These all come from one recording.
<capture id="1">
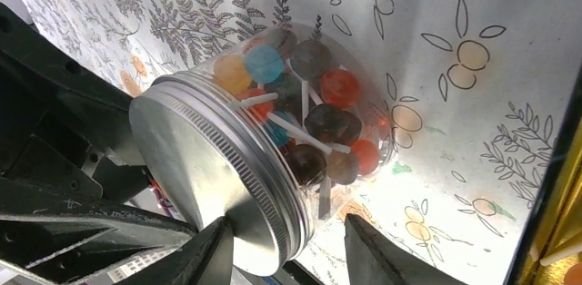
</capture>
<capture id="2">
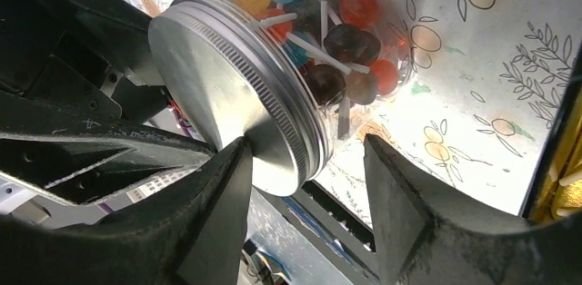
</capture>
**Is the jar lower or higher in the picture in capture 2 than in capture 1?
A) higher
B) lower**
A

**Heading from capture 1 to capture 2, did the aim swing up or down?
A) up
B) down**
B

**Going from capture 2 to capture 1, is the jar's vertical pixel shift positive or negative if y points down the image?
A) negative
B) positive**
B

